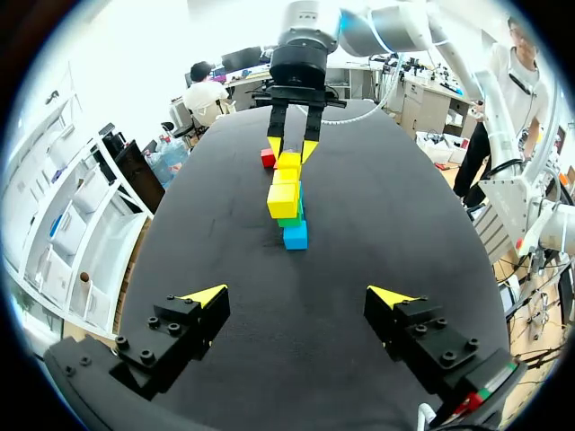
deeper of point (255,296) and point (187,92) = point (187,92)
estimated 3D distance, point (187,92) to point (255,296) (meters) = 2.18
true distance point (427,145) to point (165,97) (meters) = 3.33
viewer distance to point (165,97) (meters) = 1.79
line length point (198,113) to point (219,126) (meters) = 1.47
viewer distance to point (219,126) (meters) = 0.63
